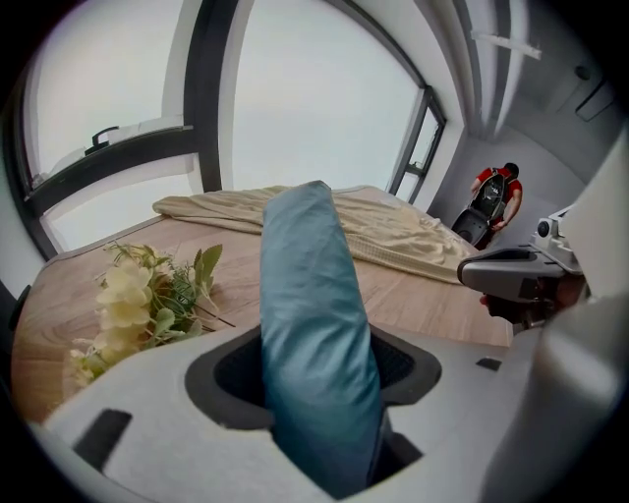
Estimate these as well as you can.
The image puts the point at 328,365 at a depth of 6.4 cm.
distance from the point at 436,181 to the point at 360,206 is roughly 225.2 cm
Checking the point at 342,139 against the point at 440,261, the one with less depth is the point at 440,261.
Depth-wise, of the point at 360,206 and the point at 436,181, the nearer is the point at 360,206.
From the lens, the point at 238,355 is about 6.3 cm away.
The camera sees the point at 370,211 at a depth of 41.8 cm.
